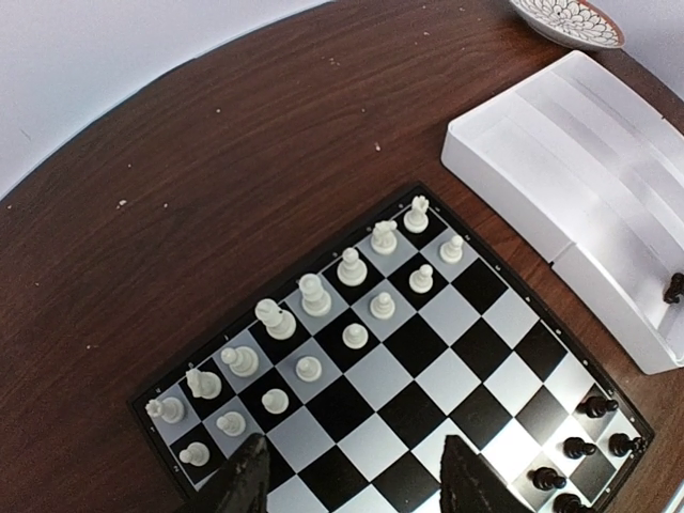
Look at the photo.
How far is the spot at pixel column 212, row 25 from where the picture was taken? The depth is 39.2cm.
depth of the spot at pixel column 454, row 477 Estimated at 7.7cm.
Say whether the spot at pixel column 397, row 157 is located less than 14cm from the camera that shot this. (yes/no) no
